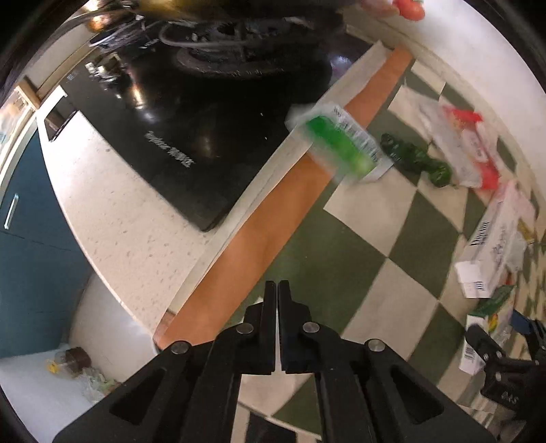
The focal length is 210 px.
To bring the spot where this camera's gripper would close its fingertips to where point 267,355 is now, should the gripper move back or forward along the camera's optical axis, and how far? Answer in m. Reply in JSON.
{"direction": "back", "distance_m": 0.065}

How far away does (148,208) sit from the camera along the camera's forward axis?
0.145 m

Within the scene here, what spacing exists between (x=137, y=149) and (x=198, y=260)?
0.126 m

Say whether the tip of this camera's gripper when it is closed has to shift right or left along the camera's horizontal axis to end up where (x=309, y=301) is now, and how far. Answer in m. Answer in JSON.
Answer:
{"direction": "right", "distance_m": 0.023}

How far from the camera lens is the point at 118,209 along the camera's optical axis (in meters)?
0.144

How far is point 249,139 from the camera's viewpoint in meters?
0.159

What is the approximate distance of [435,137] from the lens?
0.566 ft

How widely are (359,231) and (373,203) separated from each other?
2.7 centimetres

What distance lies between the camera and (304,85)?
0.577 ft

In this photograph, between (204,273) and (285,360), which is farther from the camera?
(204,273)

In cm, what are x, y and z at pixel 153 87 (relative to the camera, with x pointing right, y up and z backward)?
(-14.8, 17.2, -17.6)

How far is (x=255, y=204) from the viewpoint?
14.7 cm

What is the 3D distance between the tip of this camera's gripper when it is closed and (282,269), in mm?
12

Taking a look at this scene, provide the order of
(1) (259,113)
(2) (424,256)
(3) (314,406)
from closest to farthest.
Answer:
(3) (314,406) → (2) (424,256) → (1) (259,113)

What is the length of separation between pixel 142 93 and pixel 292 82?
0.178 m

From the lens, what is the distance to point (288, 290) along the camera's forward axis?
0.105 m

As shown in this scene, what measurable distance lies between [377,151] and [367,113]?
1.86 inches

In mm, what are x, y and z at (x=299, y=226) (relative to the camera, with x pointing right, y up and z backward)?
(16, 2, -145)

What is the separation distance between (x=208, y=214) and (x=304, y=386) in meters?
0.145

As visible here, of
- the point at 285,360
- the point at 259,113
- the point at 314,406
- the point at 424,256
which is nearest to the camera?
the point at 285,360

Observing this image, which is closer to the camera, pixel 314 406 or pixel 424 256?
pixel 314 406

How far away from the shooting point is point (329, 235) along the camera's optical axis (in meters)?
0.144

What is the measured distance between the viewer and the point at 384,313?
13.4 cm

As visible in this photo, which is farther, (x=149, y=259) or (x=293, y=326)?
(x=149, y=259)

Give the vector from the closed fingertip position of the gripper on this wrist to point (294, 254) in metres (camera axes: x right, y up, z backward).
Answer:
(0.013, 0.018, -0.010)

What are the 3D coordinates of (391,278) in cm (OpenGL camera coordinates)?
(8.8, -3.7, -13.9)

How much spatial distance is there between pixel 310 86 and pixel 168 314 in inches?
9.55
